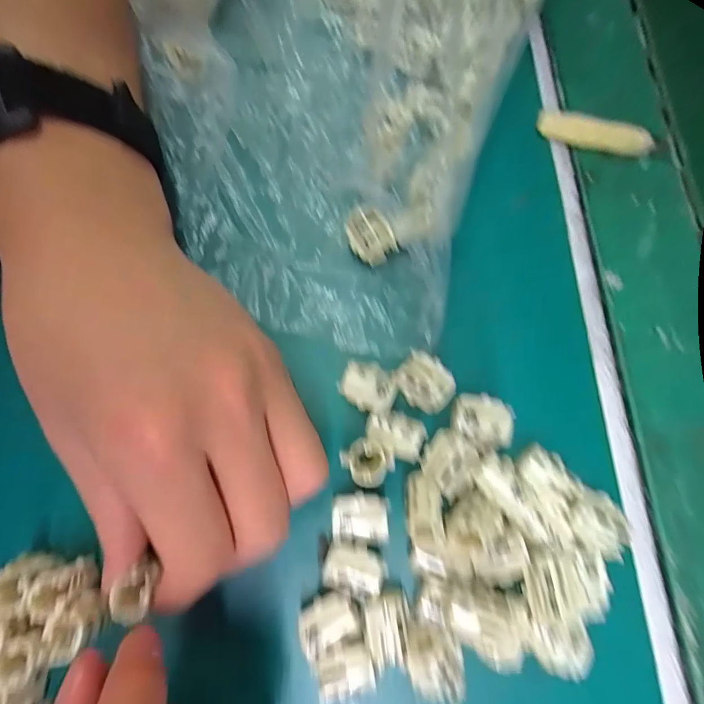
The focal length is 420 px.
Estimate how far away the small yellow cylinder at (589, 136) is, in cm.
19.8
